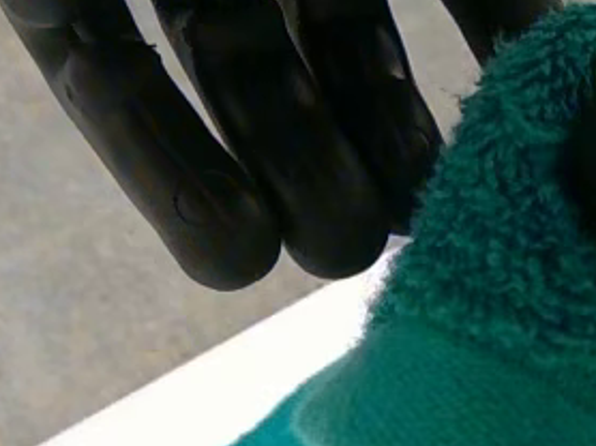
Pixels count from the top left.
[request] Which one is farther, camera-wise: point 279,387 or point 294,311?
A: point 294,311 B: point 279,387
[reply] A
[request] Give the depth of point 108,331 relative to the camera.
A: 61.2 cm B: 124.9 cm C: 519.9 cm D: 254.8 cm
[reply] A
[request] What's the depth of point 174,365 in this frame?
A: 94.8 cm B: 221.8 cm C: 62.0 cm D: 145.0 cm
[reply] C
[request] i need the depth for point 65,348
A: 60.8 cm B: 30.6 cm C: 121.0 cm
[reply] A
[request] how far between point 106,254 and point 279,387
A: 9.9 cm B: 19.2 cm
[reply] B
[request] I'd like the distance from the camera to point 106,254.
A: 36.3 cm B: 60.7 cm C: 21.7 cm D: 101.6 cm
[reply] B
